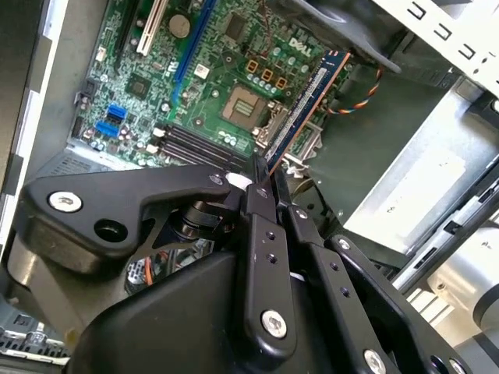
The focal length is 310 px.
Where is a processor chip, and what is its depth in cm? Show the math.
Location: (243, 111)
Edges: (228, 100), (261, 117)
Size in the image = √((261 − 228)² + (117 − 100)²) = 37 px
True size ≈ 4.2 cm
Depth = focal length × true size ÷ size in the image = 310 × 4.2 ÷ 37 = 35.2 cm
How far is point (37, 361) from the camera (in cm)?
28.7
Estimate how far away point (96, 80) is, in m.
0.314
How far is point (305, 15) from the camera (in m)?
0.193
